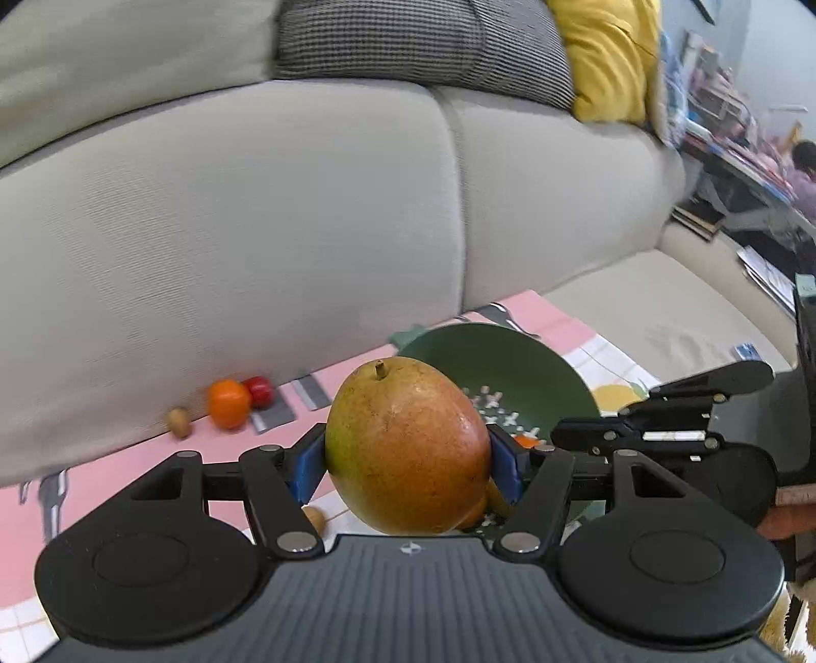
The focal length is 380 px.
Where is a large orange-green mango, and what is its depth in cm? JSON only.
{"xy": [408, 443], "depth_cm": 10.5}
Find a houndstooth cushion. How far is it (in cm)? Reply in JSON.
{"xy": [424, 45], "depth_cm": 33.6}
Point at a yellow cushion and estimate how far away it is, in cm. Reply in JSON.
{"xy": [607, 56], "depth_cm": 45.7}
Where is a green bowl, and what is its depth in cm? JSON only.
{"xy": [551, 368], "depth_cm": 33.9}
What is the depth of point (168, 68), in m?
0.22
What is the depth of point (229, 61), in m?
0.26
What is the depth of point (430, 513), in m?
0.11
